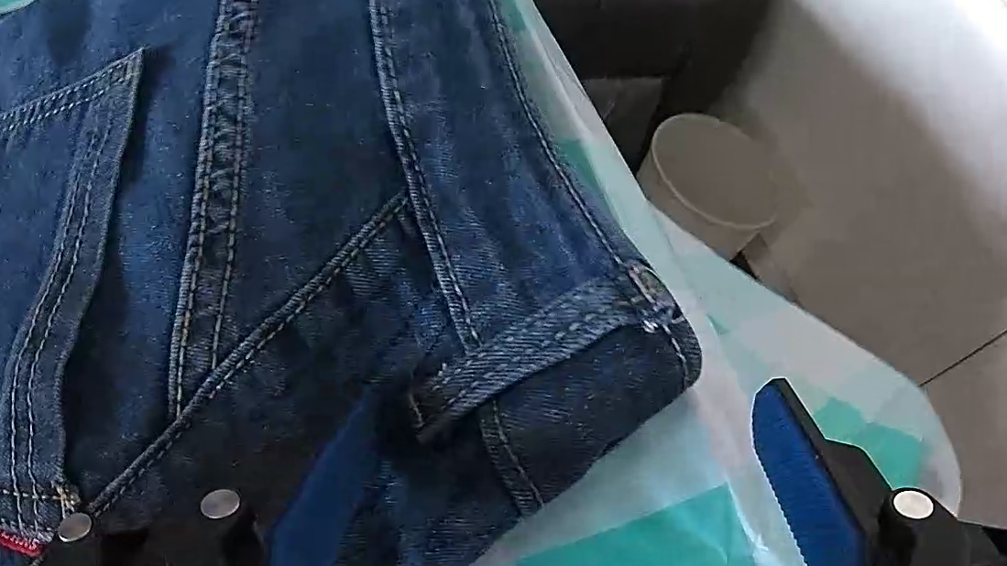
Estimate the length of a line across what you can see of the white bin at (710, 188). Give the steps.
Real size ≈ 24.2 cm
Opposite edges: (656, 131), (775, 227)
Size in pixels = √((775 − 656)² + (227 − 131)²) = 153 px
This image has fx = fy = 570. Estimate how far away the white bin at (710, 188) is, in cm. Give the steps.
Distance = focal length × real size ÷ size in pixels = 570 × 24.2 ÷ 153 = 90.2 cm
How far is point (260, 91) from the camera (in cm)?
12.3
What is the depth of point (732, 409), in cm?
14.7
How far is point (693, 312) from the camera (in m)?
0.166
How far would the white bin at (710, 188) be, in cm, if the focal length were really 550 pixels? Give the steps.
Distance = focal length × real size ÷ size in pixels = 550 × 24.2 ÷ 153 = 87.0 cm
